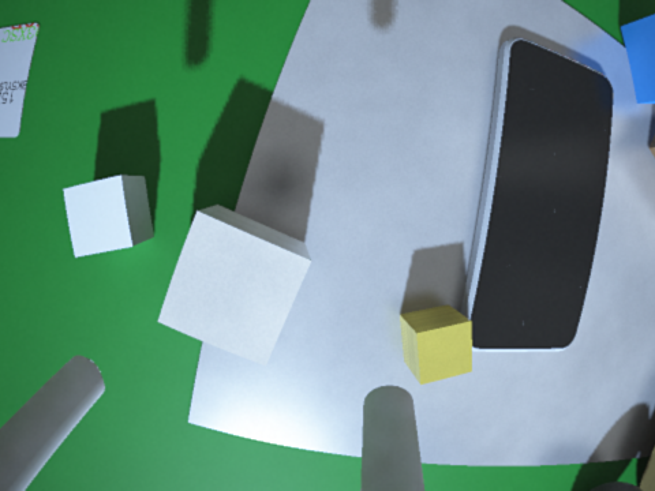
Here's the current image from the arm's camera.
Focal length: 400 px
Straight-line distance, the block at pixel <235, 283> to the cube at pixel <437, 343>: 8.0cm.
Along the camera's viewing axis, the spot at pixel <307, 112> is 15.0cm out.
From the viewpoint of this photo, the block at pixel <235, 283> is 11.9cm away.
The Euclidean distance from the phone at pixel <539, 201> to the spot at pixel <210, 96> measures 14.8cm.
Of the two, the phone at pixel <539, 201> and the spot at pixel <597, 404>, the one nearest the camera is the phone at pixel <539, 201>.
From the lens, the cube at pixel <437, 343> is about 14.6cm away.
